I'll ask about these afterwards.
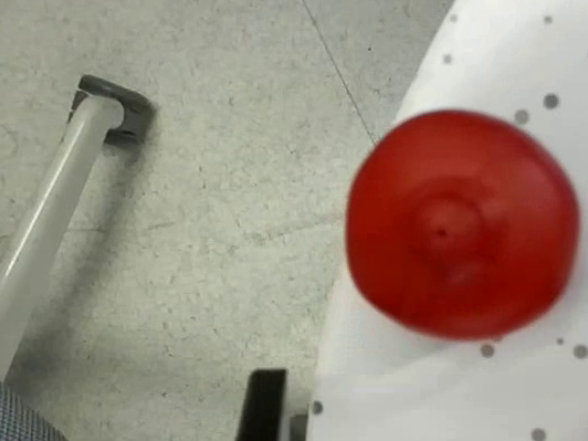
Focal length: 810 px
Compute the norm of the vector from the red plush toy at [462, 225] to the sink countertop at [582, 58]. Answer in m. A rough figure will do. 0.05 m
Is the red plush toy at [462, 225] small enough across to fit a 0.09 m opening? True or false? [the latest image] True
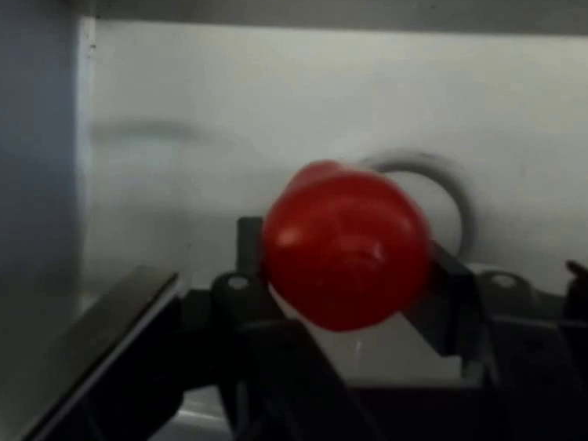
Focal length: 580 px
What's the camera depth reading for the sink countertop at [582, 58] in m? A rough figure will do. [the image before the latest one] 0.16 m
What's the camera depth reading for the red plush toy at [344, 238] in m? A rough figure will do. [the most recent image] 0.13 m
